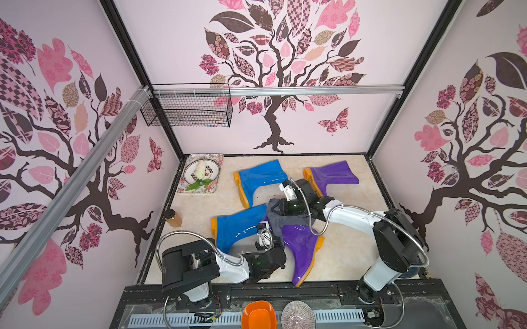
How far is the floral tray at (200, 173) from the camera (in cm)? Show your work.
Physical size ~ 21.5 cm
Opposite edges: (181, 173), (220, 173)
Size in the image = 220 - 181 = 39 px
Focal length ~ 200 px
Distance from the camera = focal length * physical size / size in the image = 200 * 21.5 / 39 = 110.3 cm
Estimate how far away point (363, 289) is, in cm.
66.0
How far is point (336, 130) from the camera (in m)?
1.18
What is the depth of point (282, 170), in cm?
114.7
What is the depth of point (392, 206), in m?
1.06
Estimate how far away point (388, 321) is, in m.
0.70
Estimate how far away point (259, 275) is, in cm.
64.5
